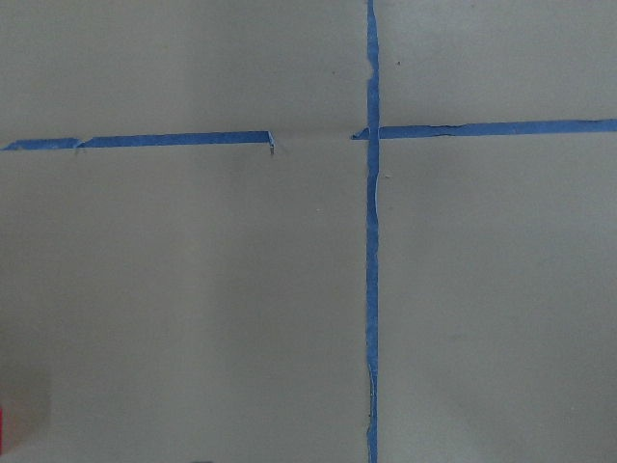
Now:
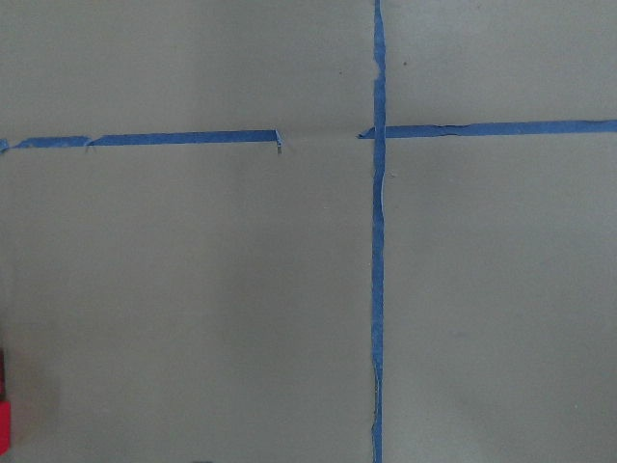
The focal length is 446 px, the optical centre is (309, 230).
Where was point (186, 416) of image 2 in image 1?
[180, 420]
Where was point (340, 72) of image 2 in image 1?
[333, 72]
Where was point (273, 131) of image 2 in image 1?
[265, 132]
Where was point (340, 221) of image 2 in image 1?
[334, 223]
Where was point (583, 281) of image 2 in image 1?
[579, 282]
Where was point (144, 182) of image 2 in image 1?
[135, 184]
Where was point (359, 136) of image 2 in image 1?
[352, 137]
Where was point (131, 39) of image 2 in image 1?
[121, 39]
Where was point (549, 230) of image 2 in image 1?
[544, 231]
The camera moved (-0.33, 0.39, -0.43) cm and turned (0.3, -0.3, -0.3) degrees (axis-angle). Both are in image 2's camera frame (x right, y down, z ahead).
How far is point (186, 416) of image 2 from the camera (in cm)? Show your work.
Match in image 1: (180, 420)
Lens distortion: small
With the camera's turn undone = (180, 420) rotated by (-0.3, 0.3, 0.3) degrees = (181, 422)
Parallax in y = 422 − 416 = 6 px, too small to triangulate
Depth ≈ 41.1 cm
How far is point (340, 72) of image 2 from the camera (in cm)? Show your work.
Match in image 1: (333, 72)
Lens distortion: small
With the camera's turn undone = (333, 72) rotated by (-0.3, 0.3, 0.3) degrees = (336, 75)
Parallax in x = 336 − 340 = -4 px, too small to triangulate
Depth ≈ 38.6 cm
